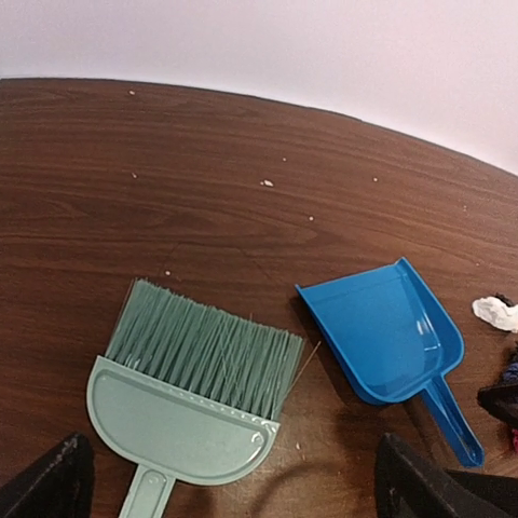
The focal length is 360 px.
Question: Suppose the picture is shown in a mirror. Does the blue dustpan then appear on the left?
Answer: yes

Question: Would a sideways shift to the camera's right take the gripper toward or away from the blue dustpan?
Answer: toward

